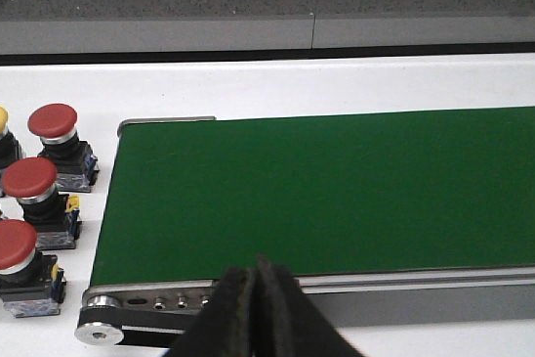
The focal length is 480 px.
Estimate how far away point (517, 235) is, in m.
0.311
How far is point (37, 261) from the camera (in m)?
0.326
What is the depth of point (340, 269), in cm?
29.6
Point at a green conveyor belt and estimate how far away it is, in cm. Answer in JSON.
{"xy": [448, 189], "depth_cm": 33.8}
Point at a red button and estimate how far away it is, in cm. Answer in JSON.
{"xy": [51, 121], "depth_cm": 38.4}
